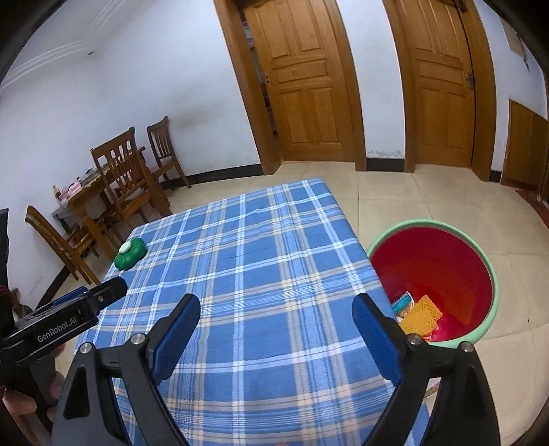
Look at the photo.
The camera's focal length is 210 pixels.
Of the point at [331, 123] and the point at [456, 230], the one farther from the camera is the point at [331, 123].
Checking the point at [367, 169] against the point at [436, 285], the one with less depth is the point at [436, 285].
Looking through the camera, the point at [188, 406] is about 0.5 feet away.
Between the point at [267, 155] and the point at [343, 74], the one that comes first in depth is the point at [343, 74].
